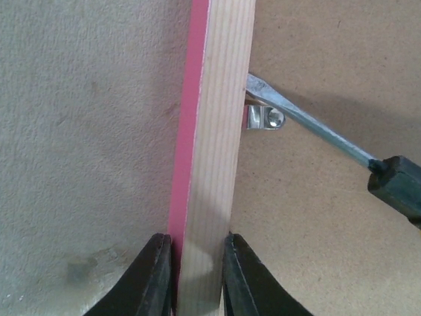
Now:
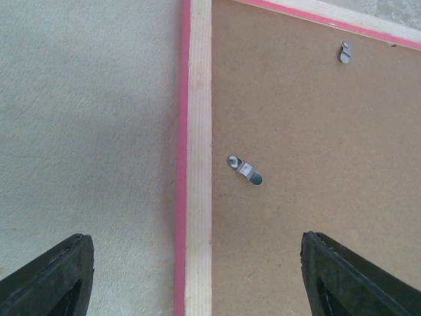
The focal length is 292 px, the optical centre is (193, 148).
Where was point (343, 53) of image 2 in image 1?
out of view
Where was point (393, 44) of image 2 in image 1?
out of view
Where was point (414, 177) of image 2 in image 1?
out of view
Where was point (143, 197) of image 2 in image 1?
[5, 152]
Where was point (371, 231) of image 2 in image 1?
hidden
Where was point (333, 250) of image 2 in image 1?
on the gripper
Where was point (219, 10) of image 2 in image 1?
out of view
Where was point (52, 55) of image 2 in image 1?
out of view
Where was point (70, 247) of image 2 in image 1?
on the gripper
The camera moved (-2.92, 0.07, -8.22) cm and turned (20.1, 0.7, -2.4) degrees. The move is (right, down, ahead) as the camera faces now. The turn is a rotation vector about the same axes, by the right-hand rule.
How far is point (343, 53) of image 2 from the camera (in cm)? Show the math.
Same point in image 1: out of view, so can't triangulate
Depth ≈ 21.8 cm
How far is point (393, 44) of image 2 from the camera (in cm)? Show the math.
Same point in image 1: out of view, so can't triangulate
Depth ≈ 24.2 cm
